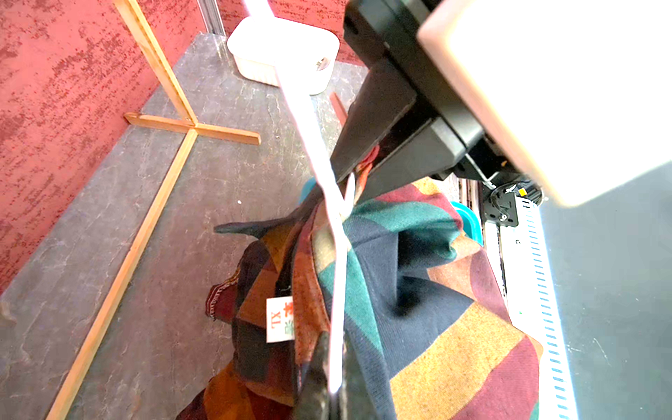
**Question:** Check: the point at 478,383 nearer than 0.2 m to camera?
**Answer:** yes

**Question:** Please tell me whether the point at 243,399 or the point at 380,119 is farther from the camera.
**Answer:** point at 243,399

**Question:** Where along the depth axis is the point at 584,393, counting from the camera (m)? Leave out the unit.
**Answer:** 0.354

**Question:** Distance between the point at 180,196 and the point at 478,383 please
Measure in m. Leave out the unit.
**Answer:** 0.491

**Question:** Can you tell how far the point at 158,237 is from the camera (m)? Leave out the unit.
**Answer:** 0.402

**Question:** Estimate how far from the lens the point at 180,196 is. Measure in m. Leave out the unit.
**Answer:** 0.438

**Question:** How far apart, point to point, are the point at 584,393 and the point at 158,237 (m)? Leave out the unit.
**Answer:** 0.711

